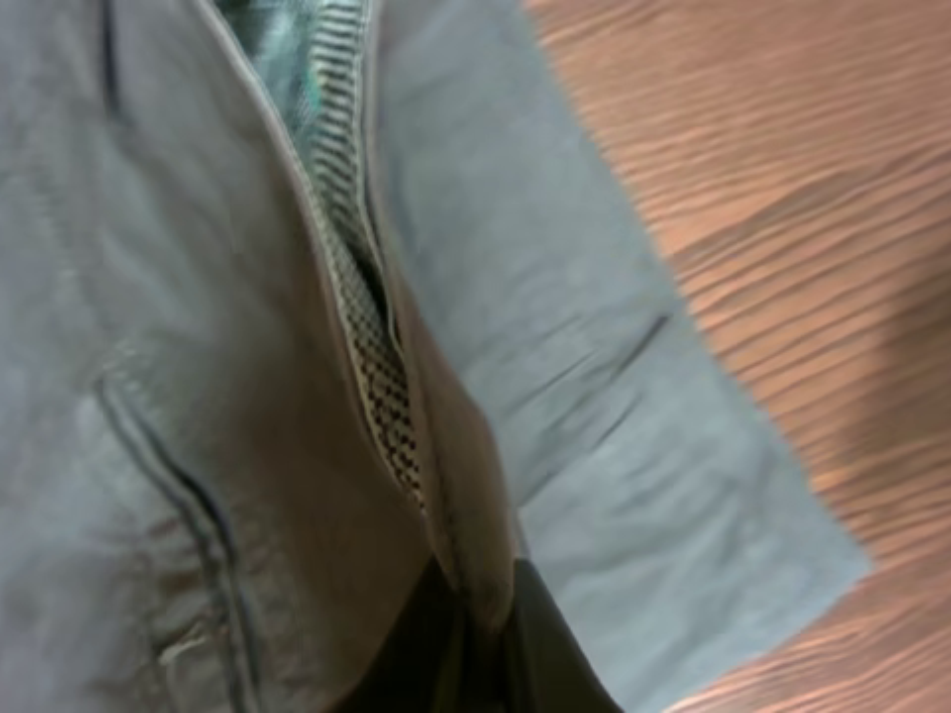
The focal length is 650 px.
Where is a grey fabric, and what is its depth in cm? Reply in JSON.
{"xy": [696, 557], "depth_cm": 26.5}
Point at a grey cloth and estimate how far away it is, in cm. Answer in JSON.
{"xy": [147, 541], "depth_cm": 22.6}
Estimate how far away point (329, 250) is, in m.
0.227
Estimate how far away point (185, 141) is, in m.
0.221
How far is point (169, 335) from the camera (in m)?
0.223
